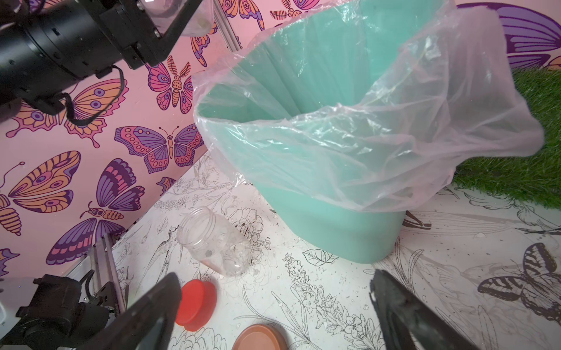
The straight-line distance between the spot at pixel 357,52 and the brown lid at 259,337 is three hundred eighty-six millimetres.
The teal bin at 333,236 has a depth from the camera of two hundred fifty-two millimetres.
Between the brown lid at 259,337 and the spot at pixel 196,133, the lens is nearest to the brown lid at 259,337.
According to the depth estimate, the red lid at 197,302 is three hundred twenty-nine millimetres from the camera.
